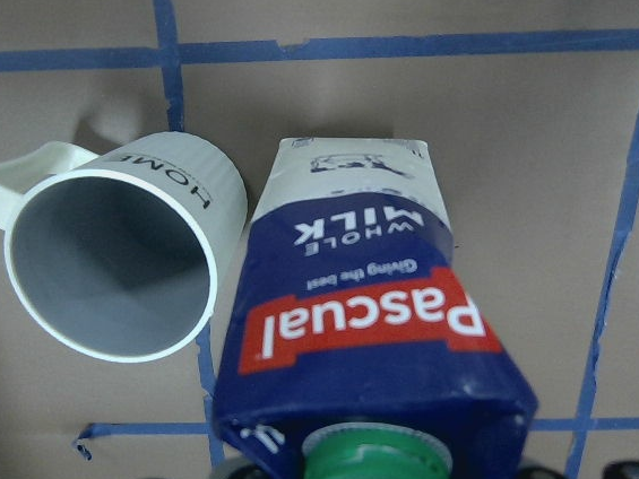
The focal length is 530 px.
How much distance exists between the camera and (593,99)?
0.271 metres

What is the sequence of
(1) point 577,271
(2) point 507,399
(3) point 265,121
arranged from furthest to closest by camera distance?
(1) point 577,271, (3) point 265,121, (2) point 507,399

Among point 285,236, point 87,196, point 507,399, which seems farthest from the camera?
point 87,196

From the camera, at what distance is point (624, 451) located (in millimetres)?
358

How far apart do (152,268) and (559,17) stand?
0.799 feet

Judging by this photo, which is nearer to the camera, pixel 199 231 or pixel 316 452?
pixel 316 452

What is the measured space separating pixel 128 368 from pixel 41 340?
5.7 cm

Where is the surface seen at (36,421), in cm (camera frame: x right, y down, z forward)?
(-19.3, 12.5, 35.5)

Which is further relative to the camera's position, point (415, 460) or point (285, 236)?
point (285, 236)

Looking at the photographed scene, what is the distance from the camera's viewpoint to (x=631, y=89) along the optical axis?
0.882ft

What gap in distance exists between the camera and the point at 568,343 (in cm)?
32.7

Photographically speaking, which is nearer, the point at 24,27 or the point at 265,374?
the point at 265,374

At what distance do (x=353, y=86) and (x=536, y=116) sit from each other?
0.317 feet

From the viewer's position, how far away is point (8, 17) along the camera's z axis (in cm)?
25.9

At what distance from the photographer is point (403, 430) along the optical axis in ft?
0.365

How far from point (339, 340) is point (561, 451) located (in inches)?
12.26

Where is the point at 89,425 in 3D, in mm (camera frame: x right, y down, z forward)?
(-156, 127, 355)

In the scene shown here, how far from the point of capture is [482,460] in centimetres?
11.5

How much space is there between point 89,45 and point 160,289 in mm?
129

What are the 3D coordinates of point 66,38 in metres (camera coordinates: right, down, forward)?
(-0.128, -0.101, 0.262)

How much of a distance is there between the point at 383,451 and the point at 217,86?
8.40 inches

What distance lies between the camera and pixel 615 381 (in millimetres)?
337

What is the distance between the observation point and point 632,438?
35.4 centimetres
